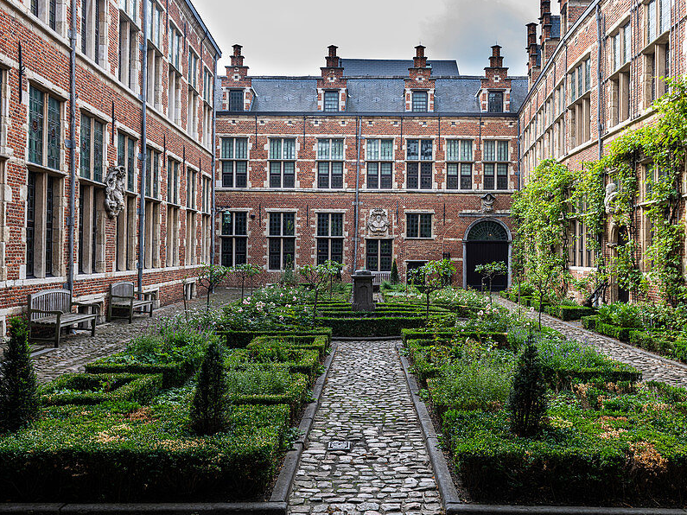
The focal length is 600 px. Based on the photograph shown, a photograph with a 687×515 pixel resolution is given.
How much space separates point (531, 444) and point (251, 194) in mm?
25797

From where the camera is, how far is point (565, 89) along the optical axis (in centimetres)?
2080

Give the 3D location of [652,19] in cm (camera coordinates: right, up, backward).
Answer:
(763, 587, -1442)

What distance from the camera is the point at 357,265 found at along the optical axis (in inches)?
1136

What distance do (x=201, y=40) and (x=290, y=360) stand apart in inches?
754

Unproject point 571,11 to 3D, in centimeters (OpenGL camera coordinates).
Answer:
(802, 864, -2064)

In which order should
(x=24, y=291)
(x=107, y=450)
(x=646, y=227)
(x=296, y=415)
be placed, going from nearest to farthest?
(x=107, y=450), (x=296, y=415), (x=24, y=291), (x=646, y=227)

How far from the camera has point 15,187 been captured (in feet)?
36.3

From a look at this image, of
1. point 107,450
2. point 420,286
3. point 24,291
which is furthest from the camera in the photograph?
point 420,286

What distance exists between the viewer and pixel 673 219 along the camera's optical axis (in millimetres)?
13051

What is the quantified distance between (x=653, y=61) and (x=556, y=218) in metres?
7.33

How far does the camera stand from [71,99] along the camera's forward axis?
42.8ft

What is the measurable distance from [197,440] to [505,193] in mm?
26086

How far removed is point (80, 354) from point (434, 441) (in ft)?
23.3

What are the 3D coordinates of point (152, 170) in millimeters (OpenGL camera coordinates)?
(-5829, 2661, -18456)

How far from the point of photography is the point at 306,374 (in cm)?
795

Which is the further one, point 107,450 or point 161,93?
point 161,93

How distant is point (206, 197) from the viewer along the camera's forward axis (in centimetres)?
2557

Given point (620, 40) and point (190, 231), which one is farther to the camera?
point (190, 231)

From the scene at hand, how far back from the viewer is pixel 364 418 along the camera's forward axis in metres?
6.64

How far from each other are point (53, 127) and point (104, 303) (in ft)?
15.0

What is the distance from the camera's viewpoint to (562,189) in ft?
67.6

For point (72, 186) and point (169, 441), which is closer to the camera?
point (169, 441)
